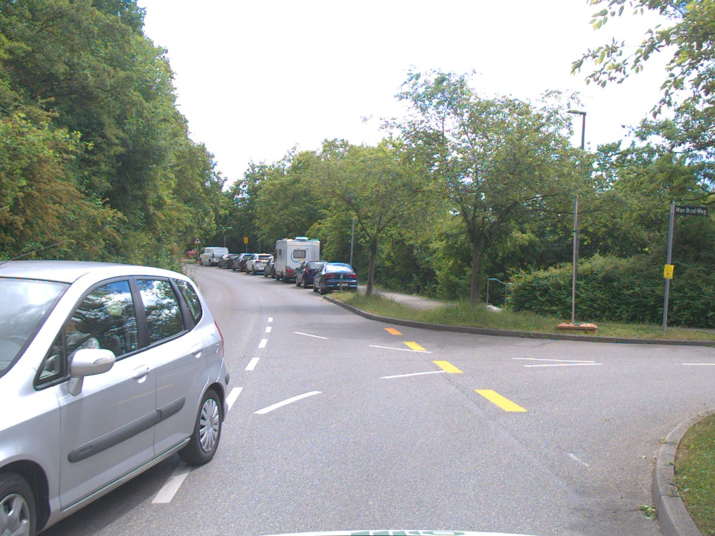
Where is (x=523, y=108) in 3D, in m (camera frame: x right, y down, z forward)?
(4.14, -3.79, 17.89)

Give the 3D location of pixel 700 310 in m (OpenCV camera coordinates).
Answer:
(9.05, 1.07, 18.87)

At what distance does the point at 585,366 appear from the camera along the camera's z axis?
11.8m

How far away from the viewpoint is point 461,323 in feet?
58.5

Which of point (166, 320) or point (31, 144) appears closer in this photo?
point (166, 320)

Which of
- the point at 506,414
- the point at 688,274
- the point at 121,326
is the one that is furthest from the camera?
the point at 688,274

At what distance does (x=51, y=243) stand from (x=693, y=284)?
16206 millimetres

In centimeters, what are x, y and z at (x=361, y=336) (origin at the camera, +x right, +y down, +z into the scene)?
(10, 146, 1619)

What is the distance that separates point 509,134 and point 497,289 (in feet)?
35.7

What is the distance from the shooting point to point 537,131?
62.3ft

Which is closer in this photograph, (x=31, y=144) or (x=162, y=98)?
(x=31, y=144)

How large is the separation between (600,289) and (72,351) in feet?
62.5

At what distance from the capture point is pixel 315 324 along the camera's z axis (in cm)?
1907

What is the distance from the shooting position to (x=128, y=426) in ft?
14.0

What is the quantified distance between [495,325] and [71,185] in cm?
1006

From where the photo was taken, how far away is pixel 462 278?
28.3 meters

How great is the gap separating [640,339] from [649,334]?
0.38 metres

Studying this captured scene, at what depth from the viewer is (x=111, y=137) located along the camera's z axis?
18.9 metres

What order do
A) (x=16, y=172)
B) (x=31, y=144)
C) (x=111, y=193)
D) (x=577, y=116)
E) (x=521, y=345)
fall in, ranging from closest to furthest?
1. (x=16, y=172)
2. (x=31, y=144)
3. (x=521, y=345)
4. (x=577, y=116)
5. (x=111, y=193)

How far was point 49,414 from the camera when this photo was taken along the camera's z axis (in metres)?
3.64

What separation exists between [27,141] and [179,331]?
28.6 ft

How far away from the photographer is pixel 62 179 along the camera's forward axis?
1586cm

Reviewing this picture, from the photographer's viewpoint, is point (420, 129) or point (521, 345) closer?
point (521, 345)
